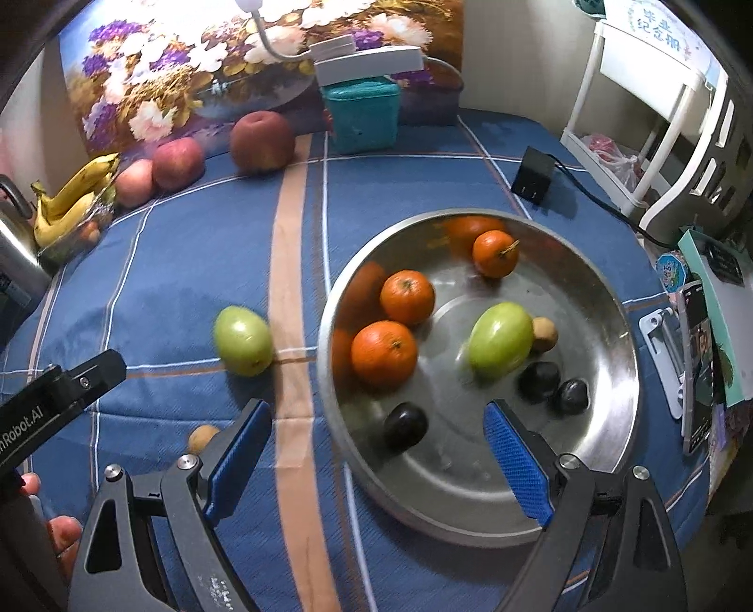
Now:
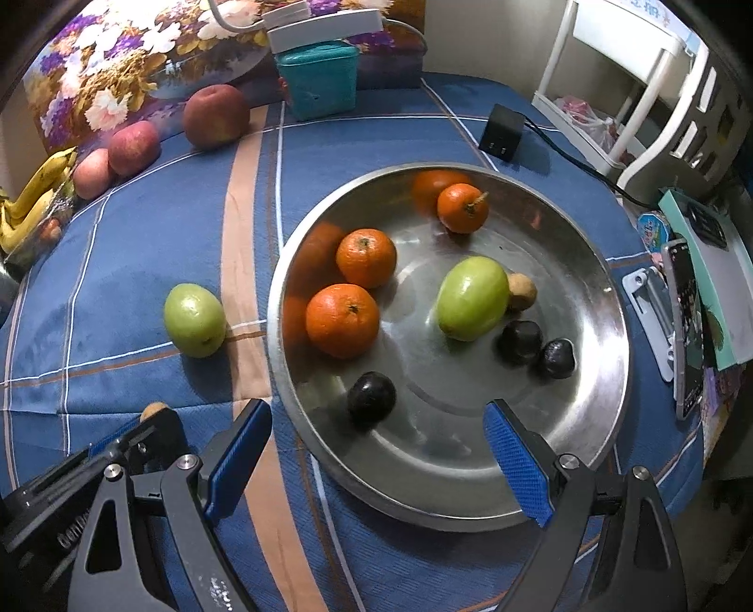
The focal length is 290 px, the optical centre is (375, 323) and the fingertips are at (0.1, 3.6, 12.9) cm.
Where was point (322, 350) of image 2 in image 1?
[365, 381]
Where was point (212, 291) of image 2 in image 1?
[261, 315]
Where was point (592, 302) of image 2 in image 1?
[608, 344]
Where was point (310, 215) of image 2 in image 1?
[358, 254]
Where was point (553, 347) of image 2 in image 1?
[569, 386]
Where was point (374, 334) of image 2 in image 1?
[412, 368]
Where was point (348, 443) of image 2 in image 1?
[382, 464]
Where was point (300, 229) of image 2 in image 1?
[349, 267]
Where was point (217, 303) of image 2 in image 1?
[266, 328]
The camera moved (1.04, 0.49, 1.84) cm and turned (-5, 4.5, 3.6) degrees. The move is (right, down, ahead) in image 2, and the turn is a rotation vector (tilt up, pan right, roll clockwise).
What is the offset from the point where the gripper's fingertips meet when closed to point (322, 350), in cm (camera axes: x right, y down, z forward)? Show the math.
Same point in image 1: (365, 381)
Lens distortion: small
With the camera's turn undone = (365, 381) rotated by (5, -4.5, -3.6) degrees = (345, 357)
Disparity in x = 345 − 322 = 23 px
Pixels from centre = 345 − 375 = -30 px
Depth = (focal length × move right − pixels from centre × move ahead) / disparity = (290 × 1.04 − (-30) × 1.84) / 23 = (301.6 − (-55.2)) / 23 = 356.8 / 23 = 15.5 cm
Right of the camera = (x − centre x) × depth / focal length = (322 − 375) × 15.5 / 290 = -2.8 cm
Down from the camera = (y − centre y) × depth / focal length = (350 − 323) × 15.5 / 290 = 1.4 cm
From the fingertips = (right, down, depth) − fingertips = (-2.8, 1.4, 15.5) − (0.1, 3.6, 12.9) = (-2.9, -2.2, 2.6) cm
Is that point where the fingertips would close? no
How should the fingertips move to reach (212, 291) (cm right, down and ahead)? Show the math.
Same point in image 1: (261, 315)
Lens distortion: too large to triangulate
Depth ≈ 17.4 cm
Right of the camera ≈ -11.1 cm
Down from the camera ≈ -2.2 cm
From the fingertips = (right, down, depth) − fingertips = (-11.1, -2.2, 17.4) − (0.1, 3.6, 12.9) = (-11.2, -5.8, 4.5) cm
Is that point where the fingertips would close? no
